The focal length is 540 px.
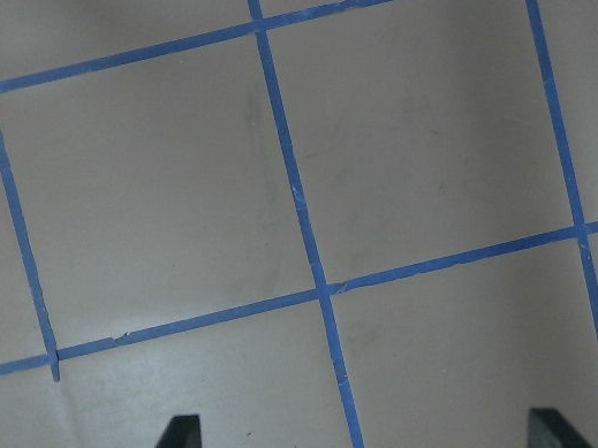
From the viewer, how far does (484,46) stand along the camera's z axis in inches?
18.28

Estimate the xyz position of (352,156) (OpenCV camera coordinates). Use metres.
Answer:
(0.047, -0.060, 0.471)

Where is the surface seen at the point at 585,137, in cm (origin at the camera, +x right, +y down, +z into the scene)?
(25.4, -7.7, 46.6)

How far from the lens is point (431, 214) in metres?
0.47

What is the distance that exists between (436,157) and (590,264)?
170mm

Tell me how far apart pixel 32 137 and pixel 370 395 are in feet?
1.23

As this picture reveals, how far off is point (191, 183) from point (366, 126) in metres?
0.16

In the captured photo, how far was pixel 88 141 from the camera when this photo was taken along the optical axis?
0.47m

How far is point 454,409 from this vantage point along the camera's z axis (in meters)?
0.48

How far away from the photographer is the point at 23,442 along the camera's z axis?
19.18 inches

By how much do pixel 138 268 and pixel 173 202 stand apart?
0.07 metres

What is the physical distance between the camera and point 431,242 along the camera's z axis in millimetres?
473

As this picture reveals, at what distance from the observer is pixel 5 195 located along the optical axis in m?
0.48

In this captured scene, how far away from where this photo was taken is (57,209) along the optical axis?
0.48 m

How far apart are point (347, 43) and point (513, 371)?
32.8cm

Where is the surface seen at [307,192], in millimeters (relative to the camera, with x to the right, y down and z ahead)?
(7, -27, 473)

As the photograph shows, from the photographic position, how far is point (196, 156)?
1.553 ft

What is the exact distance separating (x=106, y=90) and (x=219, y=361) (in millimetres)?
257
